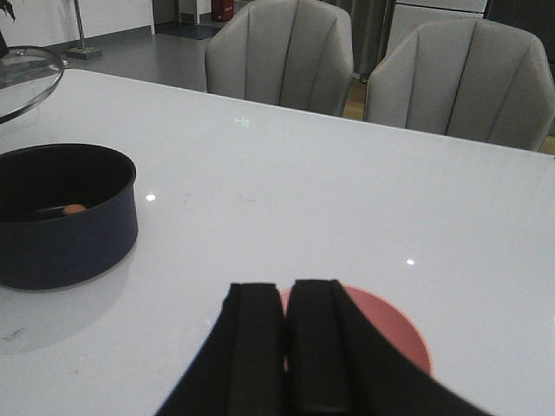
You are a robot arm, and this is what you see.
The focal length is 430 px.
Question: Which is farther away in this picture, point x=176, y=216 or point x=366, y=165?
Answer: point x=366, y=165

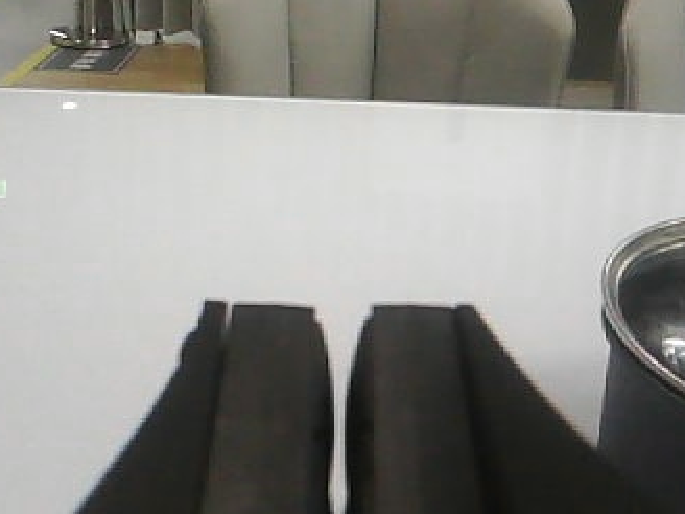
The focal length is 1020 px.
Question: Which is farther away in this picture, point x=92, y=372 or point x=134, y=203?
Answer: point x=134, y=203

